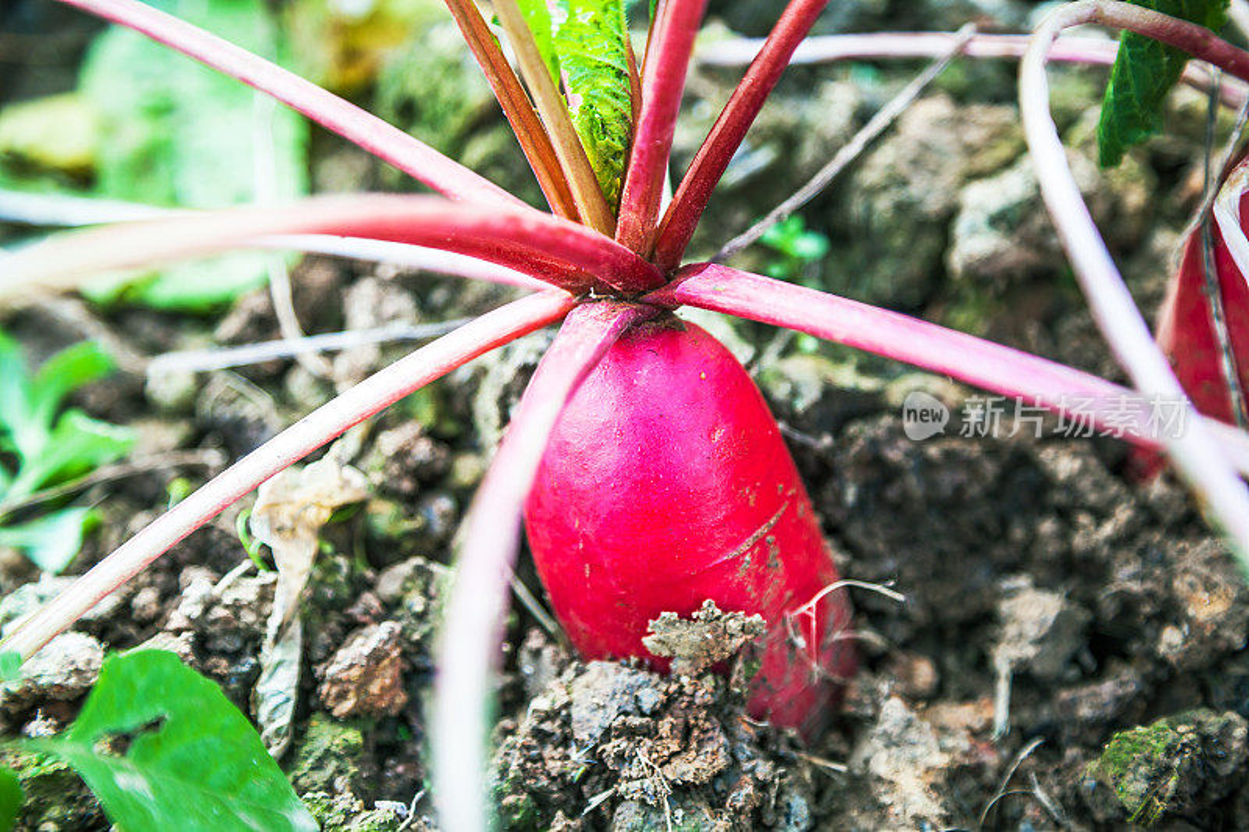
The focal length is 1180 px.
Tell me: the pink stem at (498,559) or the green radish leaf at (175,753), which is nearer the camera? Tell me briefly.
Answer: That would be the pink stem.
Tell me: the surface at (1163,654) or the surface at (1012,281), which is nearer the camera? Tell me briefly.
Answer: That would be the surface at (1163,654).
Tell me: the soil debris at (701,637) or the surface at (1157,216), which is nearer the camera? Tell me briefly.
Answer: That would be the soil debris at (701,637).
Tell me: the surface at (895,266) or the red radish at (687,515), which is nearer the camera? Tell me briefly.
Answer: That would be the red radish at (687,515).
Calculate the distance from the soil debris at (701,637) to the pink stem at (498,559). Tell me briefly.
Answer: The distance is about 7.7 centimetres.
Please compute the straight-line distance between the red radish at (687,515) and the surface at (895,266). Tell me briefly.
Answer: Roughly 13.6 centimetres.
